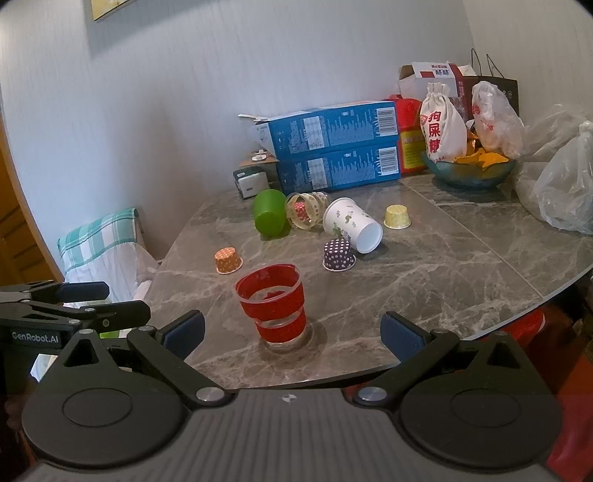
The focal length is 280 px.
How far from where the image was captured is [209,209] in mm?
788

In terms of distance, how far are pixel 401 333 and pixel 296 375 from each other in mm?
181

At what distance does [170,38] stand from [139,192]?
0.563m

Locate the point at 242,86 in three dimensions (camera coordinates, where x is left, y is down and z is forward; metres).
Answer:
(0.167, -0.512, 0.756)

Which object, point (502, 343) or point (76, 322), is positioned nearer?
point (502, 343)

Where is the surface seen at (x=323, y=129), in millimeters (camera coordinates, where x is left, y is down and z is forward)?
(-66, -275, 598)

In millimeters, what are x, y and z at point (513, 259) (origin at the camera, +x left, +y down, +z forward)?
(-314, 17, 306)

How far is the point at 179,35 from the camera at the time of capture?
641 mm

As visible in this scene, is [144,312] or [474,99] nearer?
[144,312]

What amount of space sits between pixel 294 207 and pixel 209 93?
21.41 inches

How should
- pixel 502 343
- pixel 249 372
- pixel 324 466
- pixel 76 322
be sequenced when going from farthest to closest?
pixel 249 372 > pixel 76 322 > pixel 502 343 > pixel 324 466

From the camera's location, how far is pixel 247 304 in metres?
0.261

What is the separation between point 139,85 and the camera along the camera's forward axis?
0.706m

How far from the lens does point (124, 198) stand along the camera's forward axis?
885 mm

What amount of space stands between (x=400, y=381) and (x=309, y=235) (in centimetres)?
45.0

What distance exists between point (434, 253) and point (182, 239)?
0.547 meters

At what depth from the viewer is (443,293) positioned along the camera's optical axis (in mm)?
300

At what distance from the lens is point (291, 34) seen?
683 mm

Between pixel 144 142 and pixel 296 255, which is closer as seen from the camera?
pixel 296 255

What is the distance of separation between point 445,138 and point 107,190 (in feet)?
3.604

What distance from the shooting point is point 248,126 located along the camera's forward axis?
82.0 cm

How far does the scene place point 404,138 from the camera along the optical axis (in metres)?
0.629

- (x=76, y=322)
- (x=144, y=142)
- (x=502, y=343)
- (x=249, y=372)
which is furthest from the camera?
(x=144, y=142)
